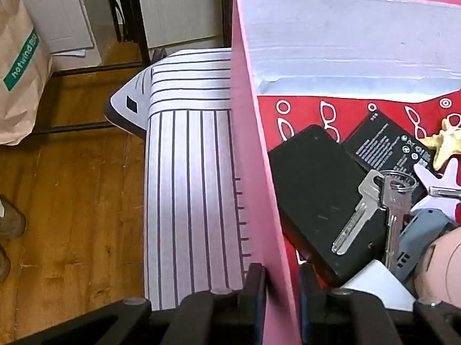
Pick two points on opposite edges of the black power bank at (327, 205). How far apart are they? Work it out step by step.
True size ≈ 9.0 cm
Edges: (286, 140), (365, 264)
Size in the image = sqrt((365 - 286)^2 + (264 - 140)^2) = 147 px
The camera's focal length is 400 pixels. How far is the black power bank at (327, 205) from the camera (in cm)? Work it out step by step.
Depth = focal length * true size / size in the image = 400 * 9.0 / 147 = 24.5 cm
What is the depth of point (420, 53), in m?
0.281
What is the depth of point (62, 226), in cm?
93.4
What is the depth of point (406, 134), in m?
0.279
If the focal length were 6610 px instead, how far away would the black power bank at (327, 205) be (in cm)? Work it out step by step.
Depth = focal length * true size / size in the image = 6610 * 9.0 / 147 = 404.7 cm
